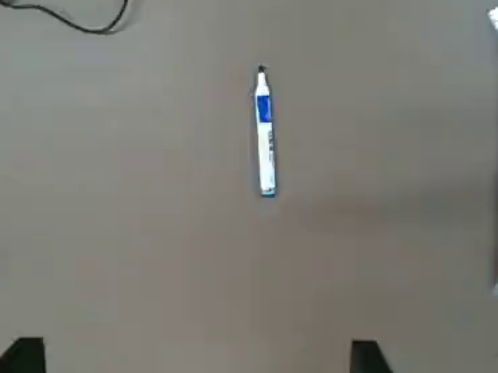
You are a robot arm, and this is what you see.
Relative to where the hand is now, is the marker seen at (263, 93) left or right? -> The answer is right.
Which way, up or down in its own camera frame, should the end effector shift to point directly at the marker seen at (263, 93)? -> The answer is up.
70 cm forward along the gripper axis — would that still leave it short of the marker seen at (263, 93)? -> nope
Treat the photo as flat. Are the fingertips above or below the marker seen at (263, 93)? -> The fingertips appear below the marker seen at (263, 93) in the photo.
